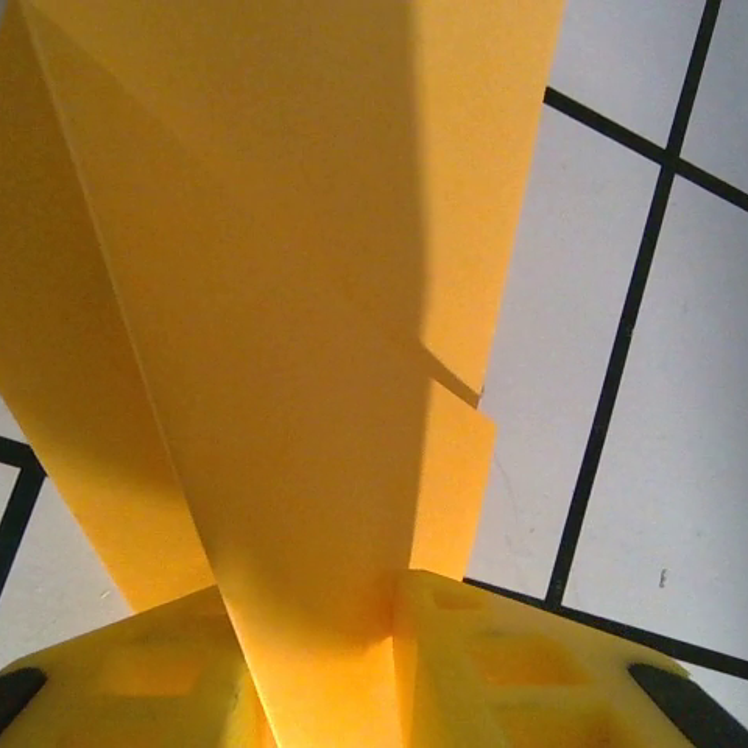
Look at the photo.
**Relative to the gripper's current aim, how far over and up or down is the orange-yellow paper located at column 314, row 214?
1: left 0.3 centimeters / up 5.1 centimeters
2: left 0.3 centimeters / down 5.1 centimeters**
1

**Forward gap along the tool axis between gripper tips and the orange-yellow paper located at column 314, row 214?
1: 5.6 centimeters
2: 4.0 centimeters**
2

